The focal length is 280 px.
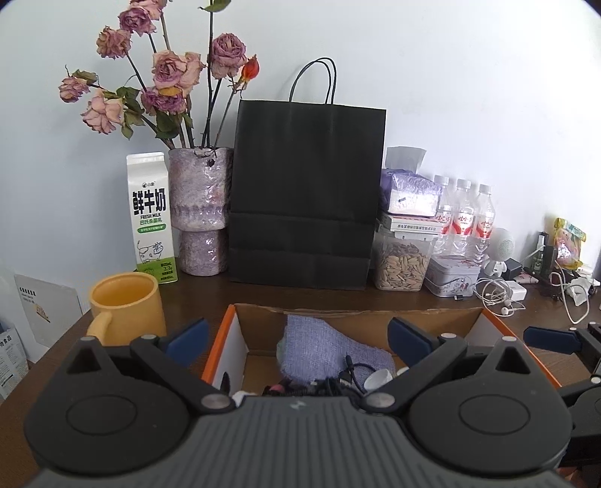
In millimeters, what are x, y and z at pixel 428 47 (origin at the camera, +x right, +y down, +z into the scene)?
(289, -455, 454)

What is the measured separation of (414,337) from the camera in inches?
4.11

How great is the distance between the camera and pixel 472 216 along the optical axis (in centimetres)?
53.6

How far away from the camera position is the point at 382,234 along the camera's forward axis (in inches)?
18.86

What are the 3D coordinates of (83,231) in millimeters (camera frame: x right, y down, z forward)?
(-586, -53, 601)

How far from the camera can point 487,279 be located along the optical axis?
1.675ft

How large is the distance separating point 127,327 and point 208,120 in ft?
1.09

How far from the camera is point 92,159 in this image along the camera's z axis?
1.770 ft

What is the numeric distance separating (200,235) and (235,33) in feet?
1.44

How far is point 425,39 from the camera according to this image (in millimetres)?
448

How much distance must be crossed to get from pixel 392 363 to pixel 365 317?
0.07m

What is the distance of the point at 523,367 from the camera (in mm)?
62

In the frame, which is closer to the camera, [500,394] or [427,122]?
[500,394]

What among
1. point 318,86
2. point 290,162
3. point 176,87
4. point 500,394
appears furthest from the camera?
point 318,86

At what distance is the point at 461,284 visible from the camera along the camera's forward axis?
1.597ft

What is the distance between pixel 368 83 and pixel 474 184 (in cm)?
32.5

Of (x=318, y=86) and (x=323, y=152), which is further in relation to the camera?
(x=318, y=86)

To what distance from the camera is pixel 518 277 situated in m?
0.57

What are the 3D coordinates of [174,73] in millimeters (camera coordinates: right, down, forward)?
(-174, -249, 307)

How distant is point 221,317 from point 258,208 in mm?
194

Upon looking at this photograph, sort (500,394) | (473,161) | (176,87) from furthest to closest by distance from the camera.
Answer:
1. (473,161)
2. (176,87)
3. (500,394)

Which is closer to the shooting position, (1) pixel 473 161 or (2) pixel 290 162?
(2) pixel 290 162

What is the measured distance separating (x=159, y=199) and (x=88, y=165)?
1.160 ft
